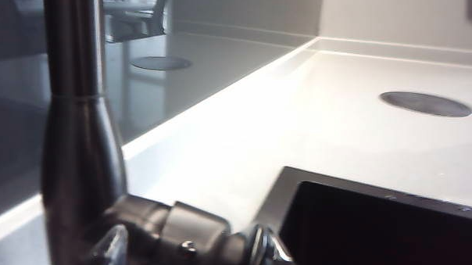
Q1. From which side should air be blown at the black basin located at x=349, y=233 to move it away from the photo's middle, left or right?
A) left
B) right
A1. A

Q2. Does the part of the black basin located at x=349, y=233 lie within pixel columns 0 to width / 2?
A) no
B) yes
A2. A

